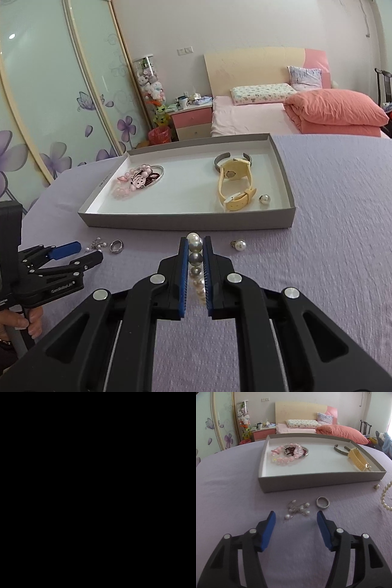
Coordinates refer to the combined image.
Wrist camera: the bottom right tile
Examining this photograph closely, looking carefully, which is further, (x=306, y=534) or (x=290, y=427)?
(x=290, y=427)

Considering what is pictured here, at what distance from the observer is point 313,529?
0.11m

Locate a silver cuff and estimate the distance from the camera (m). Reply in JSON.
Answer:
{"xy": [340, 450], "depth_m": 0.248}

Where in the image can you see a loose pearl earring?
(376, 486)

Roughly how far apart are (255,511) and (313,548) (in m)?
0.10

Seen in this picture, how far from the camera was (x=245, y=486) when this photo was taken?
15.8 centimetres

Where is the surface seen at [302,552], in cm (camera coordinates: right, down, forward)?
(1.0, 7.7, 9.4)

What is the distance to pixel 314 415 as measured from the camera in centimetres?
154.5

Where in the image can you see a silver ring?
(323,504)

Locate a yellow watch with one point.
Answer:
(358, 458)

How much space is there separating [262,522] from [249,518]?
0.153 feet

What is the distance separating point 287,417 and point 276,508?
2083 millimetres

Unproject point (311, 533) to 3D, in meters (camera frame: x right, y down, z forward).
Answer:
(0.023, 0.057, 0.111)

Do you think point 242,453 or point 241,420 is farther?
point 241,420

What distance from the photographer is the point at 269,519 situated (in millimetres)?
95

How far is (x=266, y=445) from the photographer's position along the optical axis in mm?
210

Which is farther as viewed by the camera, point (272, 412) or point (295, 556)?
point (272, 412)

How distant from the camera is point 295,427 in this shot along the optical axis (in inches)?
54.38

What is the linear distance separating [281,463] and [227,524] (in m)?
0.16

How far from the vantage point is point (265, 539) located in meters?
0.07

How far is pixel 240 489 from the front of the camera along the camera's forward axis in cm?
15.3

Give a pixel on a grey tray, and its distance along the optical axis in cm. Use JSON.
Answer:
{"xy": [312, 484], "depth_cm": 15.0}
